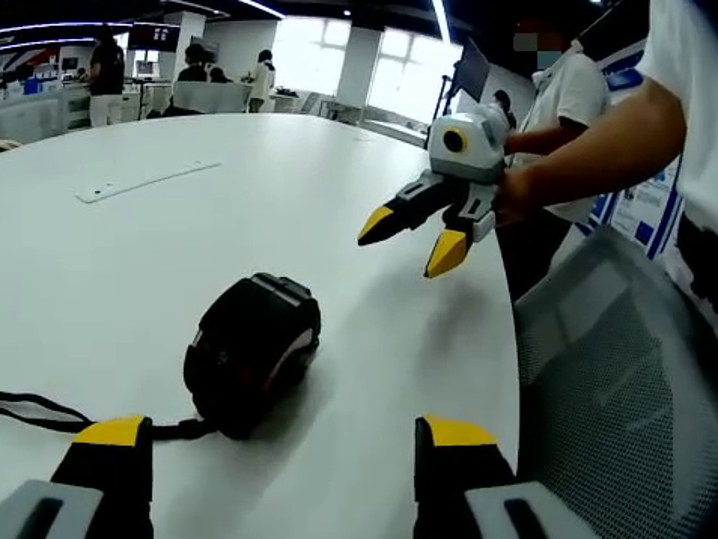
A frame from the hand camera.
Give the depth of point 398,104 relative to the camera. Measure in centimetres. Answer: About 529.0 cm.
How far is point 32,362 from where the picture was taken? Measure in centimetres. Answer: Roughly 12.4 cm.
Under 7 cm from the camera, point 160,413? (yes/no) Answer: No.
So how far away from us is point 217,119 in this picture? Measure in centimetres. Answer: Point 217,119 sits about 103.2 cm away.
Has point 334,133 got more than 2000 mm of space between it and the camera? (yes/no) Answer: No.
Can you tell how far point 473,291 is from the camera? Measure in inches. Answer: Point 473,291 sits about 16.4 in away.
